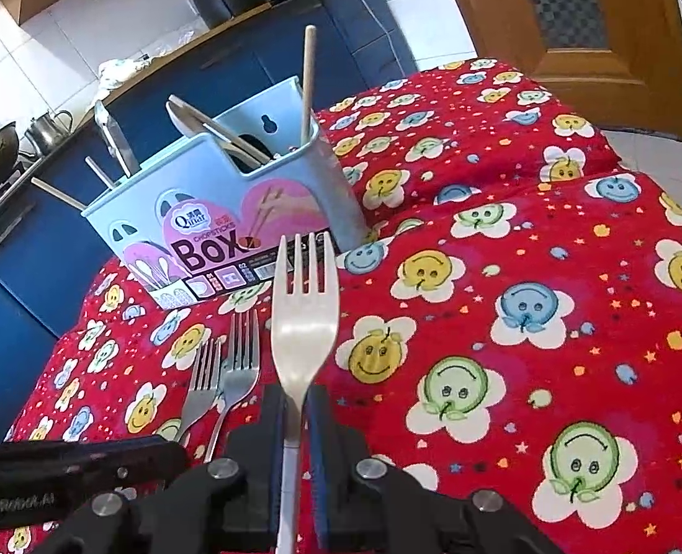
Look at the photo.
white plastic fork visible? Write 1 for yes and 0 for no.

1

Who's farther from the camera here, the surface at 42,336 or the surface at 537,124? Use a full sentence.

In terms of distance to the camera, between the surface at 42,336 and the surface at 537,124 the larger belongs to the surface at 42,336.

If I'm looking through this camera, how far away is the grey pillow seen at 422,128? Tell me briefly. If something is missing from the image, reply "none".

none

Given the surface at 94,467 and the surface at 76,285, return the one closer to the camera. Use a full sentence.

Between the surface at 94,467 and the surface at 76,285, the one closer to the camera is the surface at 94,467.

